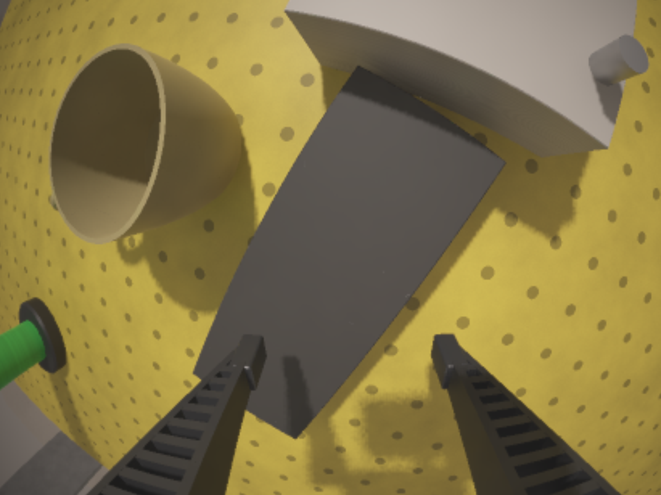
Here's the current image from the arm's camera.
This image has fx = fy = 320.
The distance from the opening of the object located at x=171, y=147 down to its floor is 7 centimeters.
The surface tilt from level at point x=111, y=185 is 85°.
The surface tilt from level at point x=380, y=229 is 0°.
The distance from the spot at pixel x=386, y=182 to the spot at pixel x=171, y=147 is 9 centimeters.
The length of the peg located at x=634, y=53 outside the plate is 2 centimeters.
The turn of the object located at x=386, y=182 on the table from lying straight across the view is 58°.
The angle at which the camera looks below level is 74°.
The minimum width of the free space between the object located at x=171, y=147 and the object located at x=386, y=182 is 3 centimeters.
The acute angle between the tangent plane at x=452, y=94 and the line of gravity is 0°.
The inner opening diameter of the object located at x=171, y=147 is 8 centimeters.
